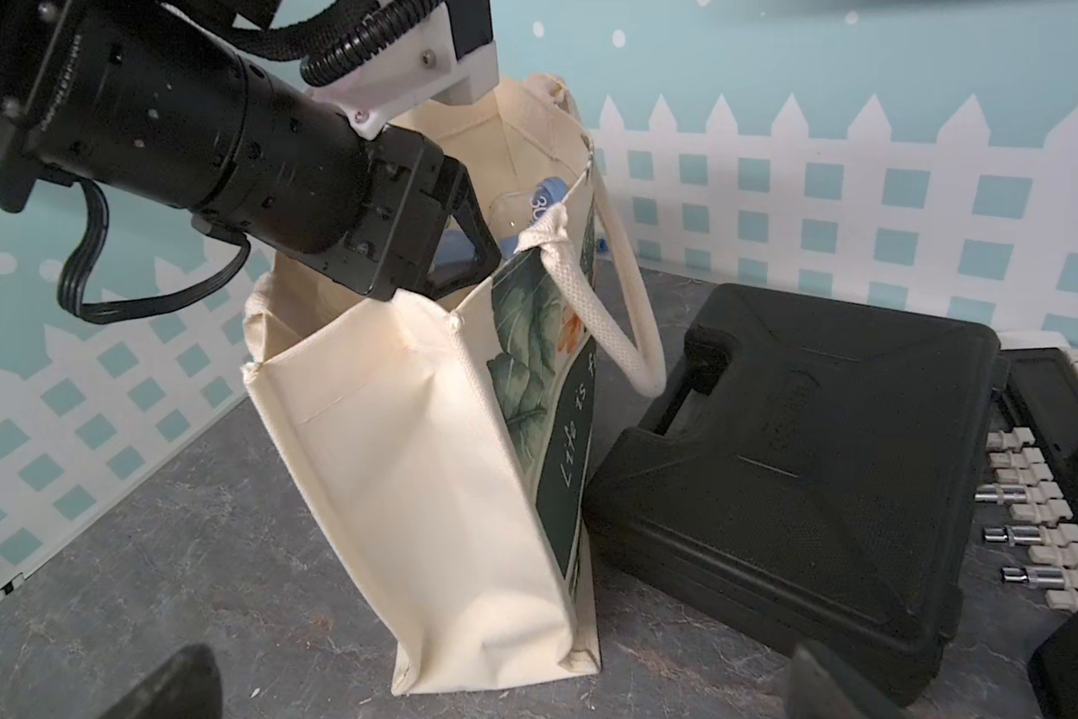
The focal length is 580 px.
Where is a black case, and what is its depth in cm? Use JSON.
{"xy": [791, 511], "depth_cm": 32.0}
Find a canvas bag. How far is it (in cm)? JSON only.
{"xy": [423, 406], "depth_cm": 25.7}
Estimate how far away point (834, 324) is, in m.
0.41
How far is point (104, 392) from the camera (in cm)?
63.6
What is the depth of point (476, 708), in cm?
35.5
